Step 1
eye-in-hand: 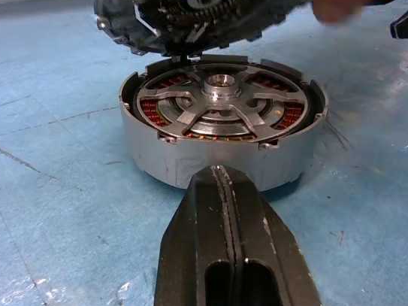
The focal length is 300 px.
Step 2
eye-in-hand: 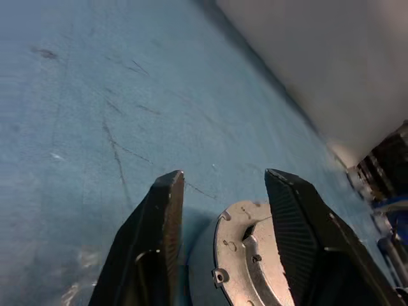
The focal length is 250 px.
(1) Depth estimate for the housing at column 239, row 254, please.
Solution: I'd say 140 millimeters.
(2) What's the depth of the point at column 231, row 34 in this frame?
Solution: Its depth is about 520 millimeters.
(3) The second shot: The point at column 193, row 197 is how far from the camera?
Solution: Estimated at 183 millimeters.
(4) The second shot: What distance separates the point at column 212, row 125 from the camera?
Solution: Approximately 259 millimeters.
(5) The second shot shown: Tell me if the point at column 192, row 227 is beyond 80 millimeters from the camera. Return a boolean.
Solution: true
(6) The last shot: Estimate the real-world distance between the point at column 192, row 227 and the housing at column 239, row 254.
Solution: 40 millimeters
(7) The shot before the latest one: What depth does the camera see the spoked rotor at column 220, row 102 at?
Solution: The spoked rotor at column 220, row 102 sits about 128 millimeters away.
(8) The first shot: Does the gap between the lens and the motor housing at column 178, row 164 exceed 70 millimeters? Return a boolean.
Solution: true
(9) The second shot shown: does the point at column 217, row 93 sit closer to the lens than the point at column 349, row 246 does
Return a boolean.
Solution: false
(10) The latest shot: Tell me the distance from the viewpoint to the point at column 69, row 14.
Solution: That's 168 millimeters.
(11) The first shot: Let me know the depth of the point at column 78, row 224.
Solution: Around 114 millimeters.
